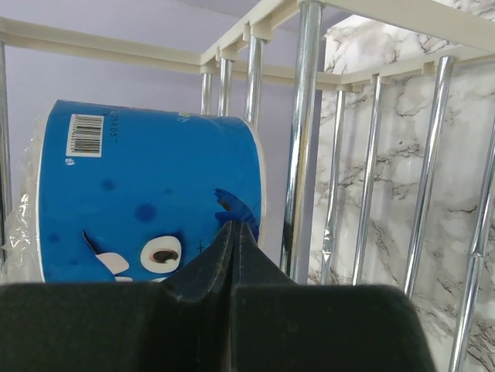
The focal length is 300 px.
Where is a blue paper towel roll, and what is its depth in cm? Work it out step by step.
Pixel: (140, 186)
Endpoints: (39, 191), (264, 191)
Apparent span = 264 - 39 = 225 px
Physical span ≈ 9.1 cm
Distance from the camera = focal length · physical span / apparent span = 300 · 9.1 / 225 = 12.1 cm
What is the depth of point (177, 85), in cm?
39.0
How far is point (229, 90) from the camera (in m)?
0.242
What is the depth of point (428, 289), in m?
0.282
